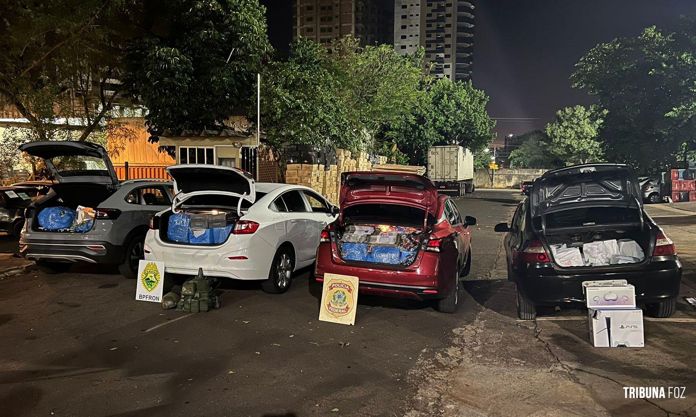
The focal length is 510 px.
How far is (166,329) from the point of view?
5977 millimetres

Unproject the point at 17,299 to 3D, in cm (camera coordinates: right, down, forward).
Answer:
(-481, 133, 740)

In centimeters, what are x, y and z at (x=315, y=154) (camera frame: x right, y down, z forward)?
(-129, -215, 2022)

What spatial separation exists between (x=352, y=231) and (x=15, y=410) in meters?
4.06

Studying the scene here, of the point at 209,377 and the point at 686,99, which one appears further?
the point at 686,99

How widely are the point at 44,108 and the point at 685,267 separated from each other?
1780 cm

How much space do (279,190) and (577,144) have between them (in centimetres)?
6944

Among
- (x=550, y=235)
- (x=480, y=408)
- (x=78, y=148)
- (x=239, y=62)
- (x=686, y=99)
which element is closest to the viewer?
(x=480, y=408)

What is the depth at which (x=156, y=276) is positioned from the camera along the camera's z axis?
710 cm

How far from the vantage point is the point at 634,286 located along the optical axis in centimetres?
581

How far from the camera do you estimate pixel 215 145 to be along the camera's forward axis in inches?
574

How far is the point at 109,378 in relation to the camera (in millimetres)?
4559

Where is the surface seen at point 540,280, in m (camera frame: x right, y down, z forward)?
(2.24, 0.83, 5.90)

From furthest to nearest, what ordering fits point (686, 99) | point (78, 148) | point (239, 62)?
point (686, 99), point (239, 62), point (78, 148)

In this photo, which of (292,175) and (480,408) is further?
(292,175)

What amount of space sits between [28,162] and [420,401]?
22.4 m

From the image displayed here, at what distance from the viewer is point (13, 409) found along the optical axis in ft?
12.9

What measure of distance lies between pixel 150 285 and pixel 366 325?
314 cm

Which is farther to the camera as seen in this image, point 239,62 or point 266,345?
point 239,62

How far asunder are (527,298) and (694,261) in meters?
6.12

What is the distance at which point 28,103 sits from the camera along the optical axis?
16188 mm

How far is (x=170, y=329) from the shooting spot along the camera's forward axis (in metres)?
5.99

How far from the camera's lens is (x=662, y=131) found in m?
27.7
